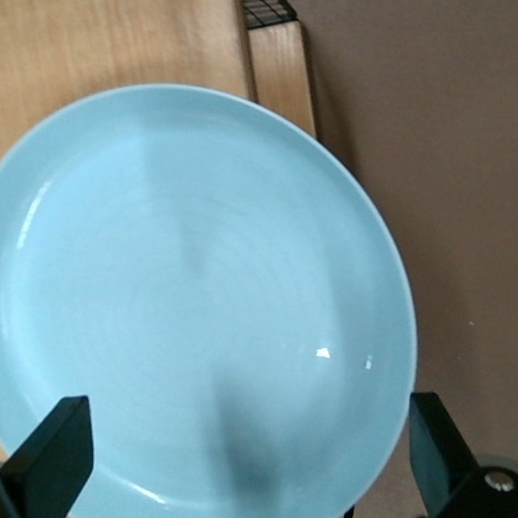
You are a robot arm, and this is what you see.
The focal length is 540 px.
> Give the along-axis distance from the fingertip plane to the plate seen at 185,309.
roughly 4.4 cm
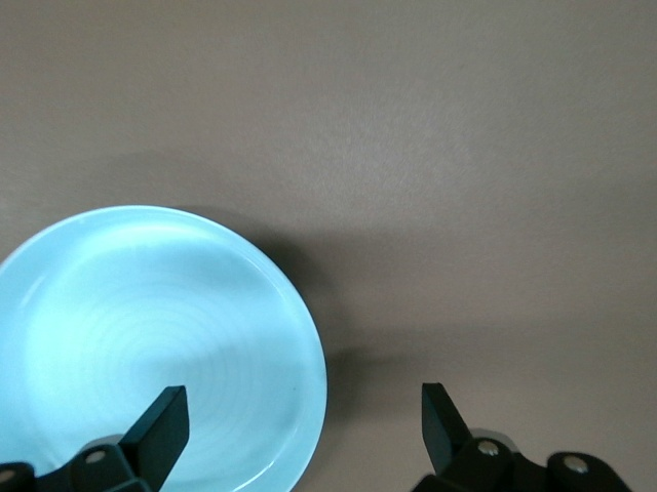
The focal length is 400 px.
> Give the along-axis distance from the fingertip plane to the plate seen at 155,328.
roughly 5.5 cm
